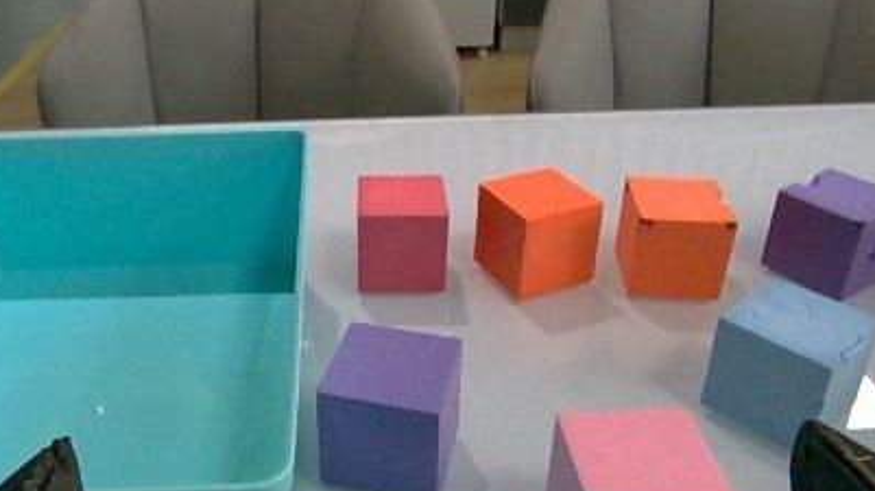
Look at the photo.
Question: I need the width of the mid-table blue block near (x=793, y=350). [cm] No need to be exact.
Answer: Somewhere near 7 cm.

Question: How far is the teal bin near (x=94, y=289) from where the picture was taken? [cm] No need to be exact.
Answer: It's roughly 60 cm from the lens.

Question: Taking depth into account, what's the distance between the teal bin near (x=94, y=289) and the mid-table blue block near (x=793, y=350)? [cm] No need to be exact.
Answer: Close to 43 cm.

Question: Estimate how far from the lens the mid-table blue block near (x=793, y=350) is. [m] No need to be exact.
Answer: The camera is 0.42 m from the mid-table blue block near (x=793, y=350).

